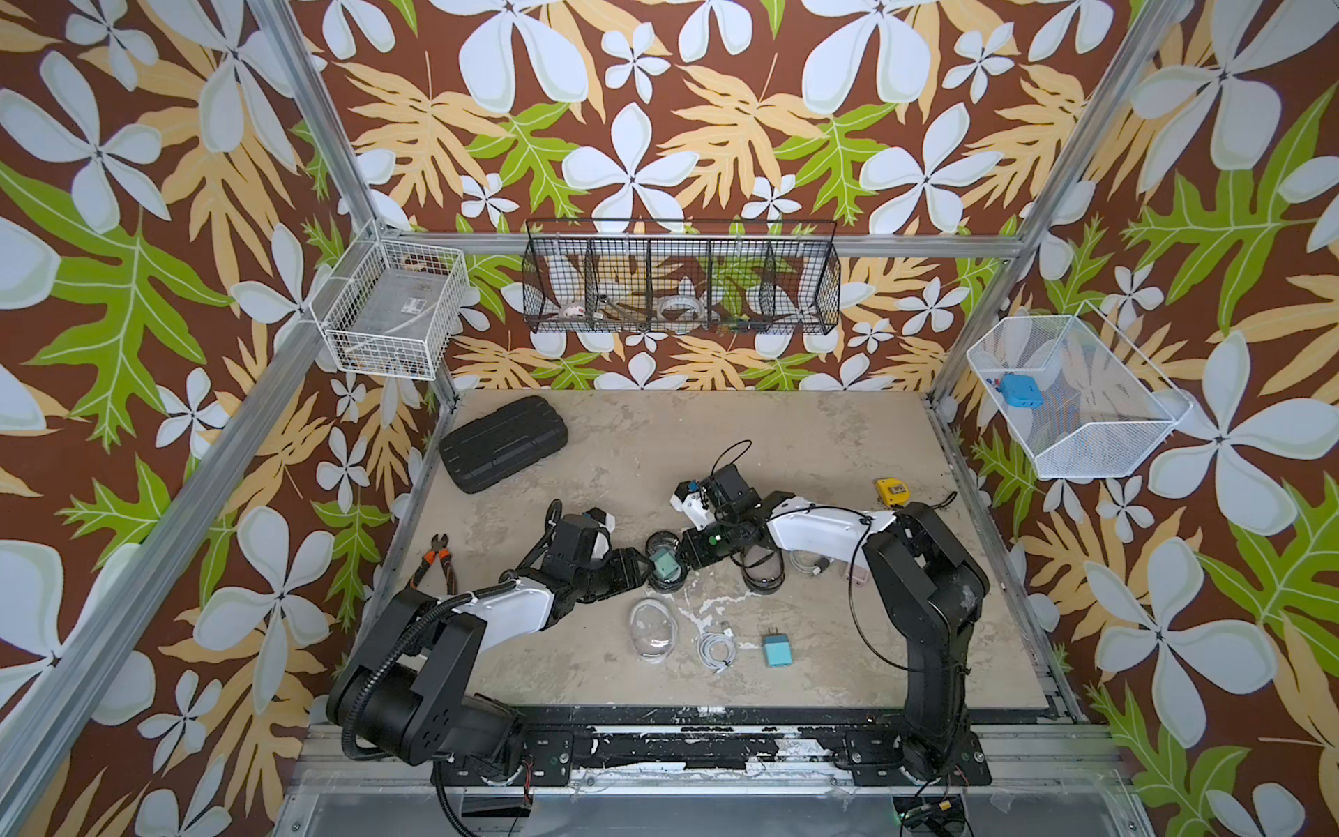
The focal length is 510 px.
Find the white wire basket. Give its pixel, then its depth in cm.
(395, 309), 87.1 cm
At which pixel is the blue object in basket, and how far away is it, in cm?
(1019, 389), 87.5 cm
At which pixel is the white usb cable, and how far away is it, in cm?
(704, 648), 85.6 cm
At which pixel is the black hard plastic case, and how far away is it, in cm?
(477, 453), 104.4 cm
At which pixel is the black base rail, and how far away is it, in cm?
(506, 747), 65.6 cm
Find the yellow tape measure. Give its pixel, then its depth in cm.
(895, 492), 103.7 cm
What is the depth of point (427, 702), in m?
0.434
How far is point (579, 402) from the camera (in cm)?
122.7
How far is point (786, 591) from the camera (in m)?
0.923
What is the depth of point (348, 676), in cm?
44.9
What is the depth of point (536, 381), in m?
1.244
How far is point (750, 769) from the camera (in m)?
0.751
